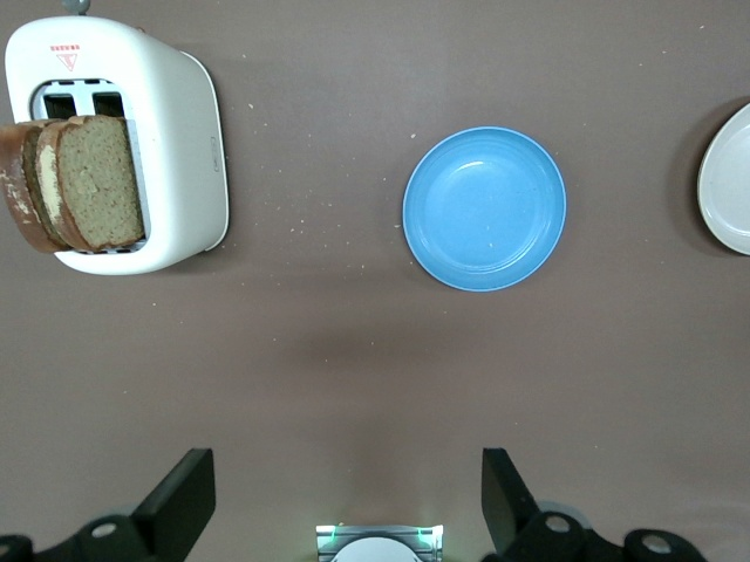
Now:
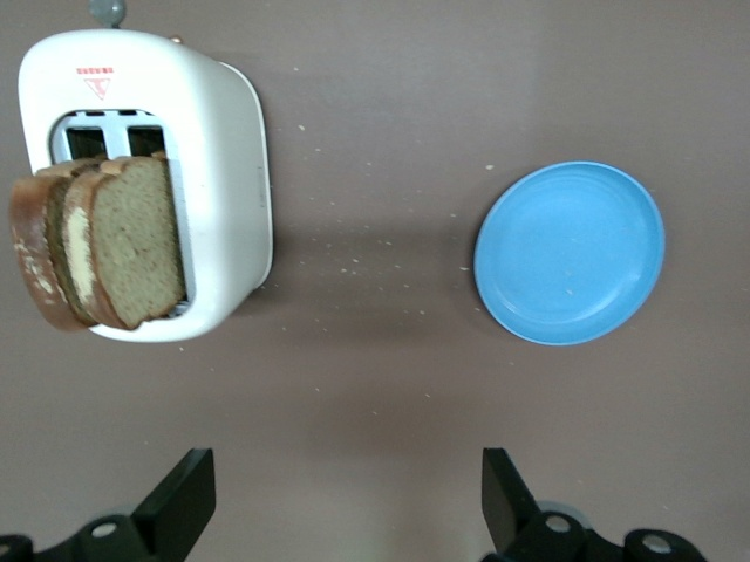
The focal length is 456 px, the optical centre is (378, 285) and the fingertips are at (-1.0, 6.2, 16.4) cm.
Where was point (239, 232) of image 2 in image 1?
[190, 184]
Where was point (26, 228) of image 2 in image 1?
[7, 162]
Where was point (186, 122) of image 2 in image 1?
[139, 89]
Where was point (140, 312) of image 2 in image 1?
[101, 237]
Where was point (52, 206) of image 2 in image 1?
[28, 146]
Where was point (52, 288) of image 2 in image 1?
[28, 210]
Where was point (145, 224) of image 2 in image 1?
[106, 168]
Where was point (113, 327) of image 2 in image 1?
[78, 247]
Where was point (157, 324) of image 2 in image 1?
[120, 258]
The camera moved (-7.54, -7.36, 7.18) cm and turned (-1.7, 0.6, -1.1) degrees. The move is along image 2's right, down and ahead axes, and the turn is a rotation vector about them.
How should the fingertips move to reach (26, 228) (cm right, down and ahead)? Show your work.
In image 1: (7, 162)
Lens distortion: small
With the camera's turn undone = (7, 162) rotated by (1.7, -0.6, 1.1) degrees = (-2, 139)
Disparity in y = 139 - 228 = -89 px
Pixels from centre = 139 - 285 = -146 px
Depth = (focal length × move down - pixels from centre × move ahead) / disparity = (456 × (-7.36) - (-146) × 7.18) / (-89) = (-3356.16 - (-1048.28)) / (-89) = -2307.88 / (-89) = 25.9 cm
Right of the camera ≈ -20.3 cm
Down from the camera ≈ -3.3 cm
Offset = (right, down, depth) - fingertips = (-20.3, -3.3, 25.9) - (-1.0, 6.2, 16.4) = (-19.3, -9.5, 9.5) cm
Between the fingers? no
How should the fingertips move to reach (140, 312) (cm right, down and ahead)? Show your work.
In image 1: (101, 237)
Lens distortion: small
With the camera's turn undone = (101, 237) rotated by (1.7, -0.6, 1.1) degrees = (94, 217)
Disparity in y = 217 - 312 = -95 px
Pixels from centre = 217 - 285 = -68 px
Depth = (focal length × move down - pixels from centre × move ahead) / disparity = (456 × (-7.36) - (-68) × 7.18) / (-95) = (-3356.16 - (-488.24)) / (-95) = -2867.92 / (-95) = 30.2 cm
Right of the camera ≈ -16.0 cm
Down from the camera ≈ 1.8 cm
Offset = (right, down, depth) - fingertips = (-16.0, 1.8, 30.2) - (-1.0, 6.2, 16.4) = (-15.0, -4.4, 13.8) cm
Between the fingers? no
